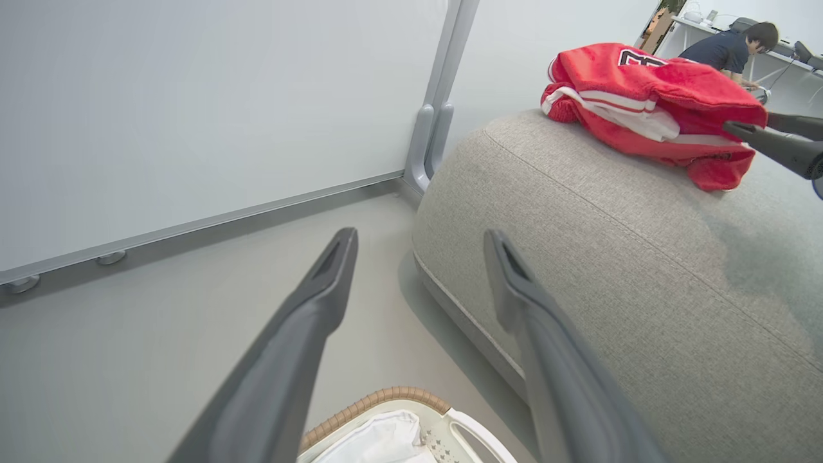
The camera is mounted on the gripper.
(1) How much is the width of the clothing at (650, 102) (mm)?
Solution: 111 mm wide.
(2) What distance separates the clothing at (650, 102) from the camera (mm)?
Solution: Close to 303 mm.
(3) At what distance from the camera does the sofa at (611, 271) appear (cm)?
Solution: About 29.6 cm.
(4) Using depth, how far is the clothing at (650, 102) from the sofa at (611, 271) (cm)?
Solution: Just about 17.4 cm.
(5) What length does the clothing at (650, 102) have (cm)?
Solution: 23.6 cm.
